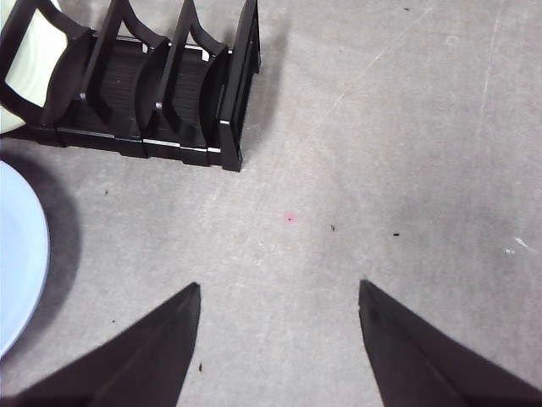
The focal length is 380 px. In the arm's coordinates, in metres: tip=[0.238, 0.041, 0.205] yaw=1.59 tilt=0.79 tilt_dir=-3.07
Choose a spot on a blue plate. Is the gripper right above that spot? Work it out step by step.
Blue plate: at (23, 224)
Going straight down, the gripper lands at: (290, 340)
Offset right in the picture ≈ -0.213 m
Offset up in the picture ≈ 0.085 m
Picture right, in the arm's axes = (cos(yaw), sin(yaw)) = (cos(1.59), sin(1.59)) = (-0.019, 1.000)
Picture up, in the arm's axes = (-sin(yaw), cos(yaw)) = (-1.000, -0.019)
Move = offset right · picture right + offset up · picture up = -0.213 · (-0.019, 1.000) + 0.085 · (-1.000, -0.019) = (-0.081, -0.215) m
Goal = tip + move = (0.238, 0.041) + (-0.081, -0.215) = (0.157, -0.174) m
Distance to move = √((-0.081)² + (-0.215)²) = 0.230 m
Lined up (within 0.02 m)? 0.230 ≥ 0.02, so no
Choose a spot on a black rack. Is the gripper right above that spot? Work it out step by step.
Black rack: at (146, 95)
Going straight down, the gripper lands at: (290, 340)
Offset right in the picture ≈ -0.119 m
Offset up in the picture ≈ 0.191 m
Picture right, in the arm's axes = (cos(yaw), sin(yaw)) = (cos(1.59), sin(1.59)) = (-0.019, 1.000)
Picture up, in the arm's axes = (-sin(yaw), cos(yaw)) = (-1.000, -0.019)
Move = offset right · picture right + offset up · picture up = -0.119 · (-0.019, 1.000) + 0.191 · (-1.000, -0.019) = (-0.189, -0.123) m
Goal = tip + move = (0.238, 0.041) + (-0.189, -0.123) = (0.049, -0.082) m
Distance to move = √((-0.189)² + (-0.123)²) = 0.225 m
Lined up (within 0.02 m)? 0.225 ≥ 0.02, so no
